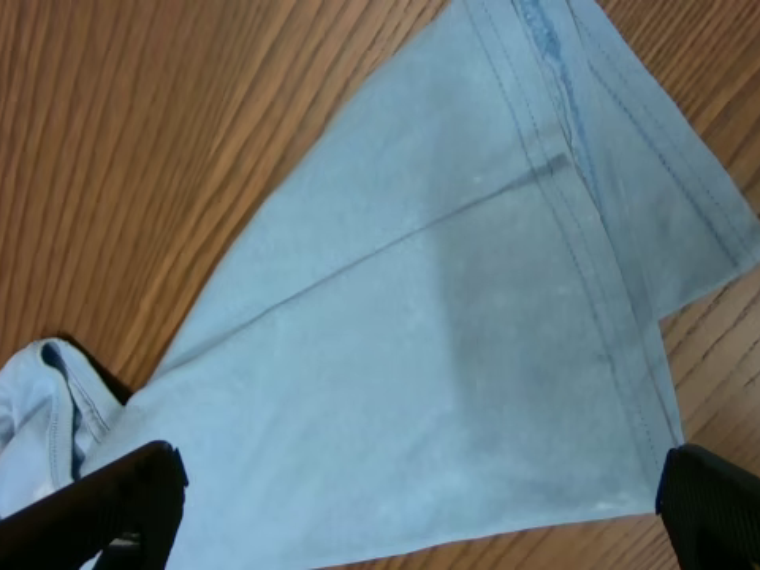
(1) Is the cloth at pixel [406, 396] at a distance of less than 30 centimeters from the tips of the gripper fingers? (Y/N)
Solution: Y
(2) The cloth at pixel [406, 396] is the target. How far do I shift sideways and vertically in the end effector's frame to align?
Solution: left by 0.8 centimeters, down by 8.2 centimeters
